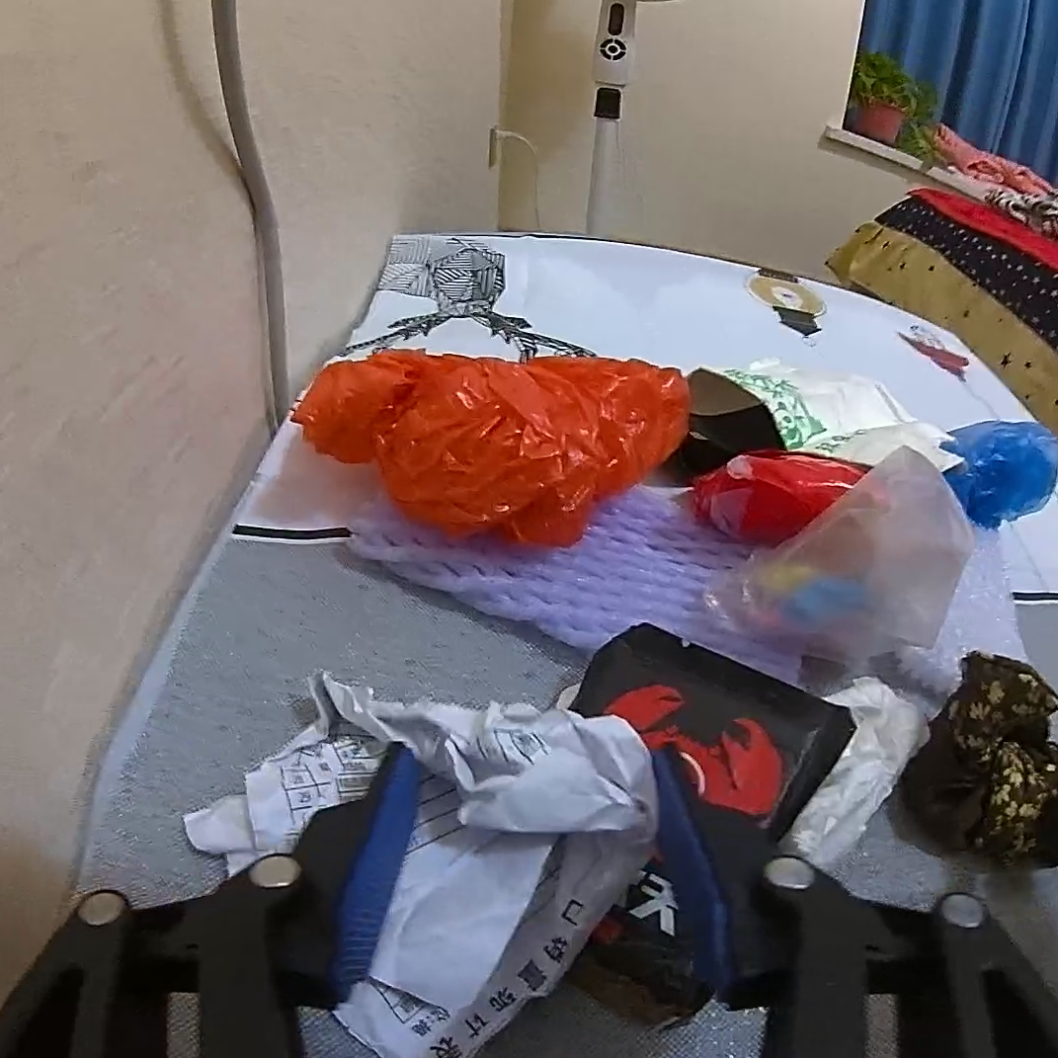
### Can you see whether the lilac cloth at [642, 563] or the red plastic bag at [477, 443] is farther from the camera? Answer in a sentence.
I'd go with the lilac cloth.

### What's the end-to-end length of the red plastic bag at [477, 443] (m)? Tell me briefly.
Approximately 0.11 metres.

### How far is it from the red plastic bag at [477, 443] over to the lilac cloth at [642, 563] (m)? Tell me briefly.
0.07 metres or so.

